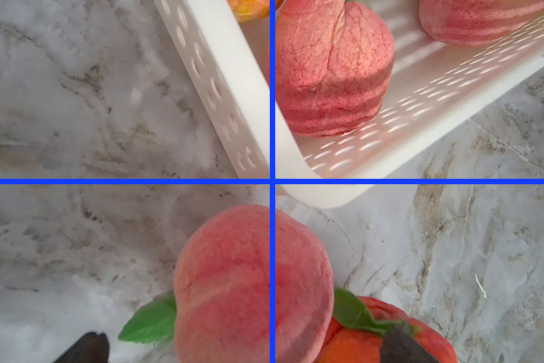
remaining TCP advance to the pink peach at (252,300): 0.5 cm.
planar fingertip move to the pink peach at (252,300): 0.2 cm to the right, 1.3 cm up.
